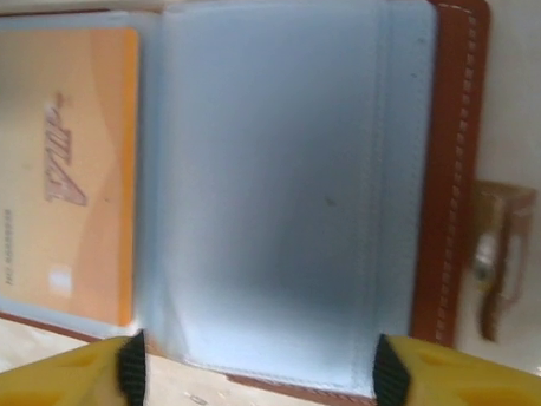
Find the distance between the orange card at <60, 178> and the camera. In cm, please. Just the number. 13.7
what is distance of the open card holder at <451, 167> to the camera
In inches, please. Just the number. 4.2
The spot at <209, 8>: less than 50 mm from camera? No
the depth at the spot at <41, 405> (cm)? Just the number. 7.1
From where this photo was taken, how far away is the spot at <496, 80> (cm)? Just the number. 10.6
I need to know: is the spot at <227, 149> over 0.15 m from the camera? No
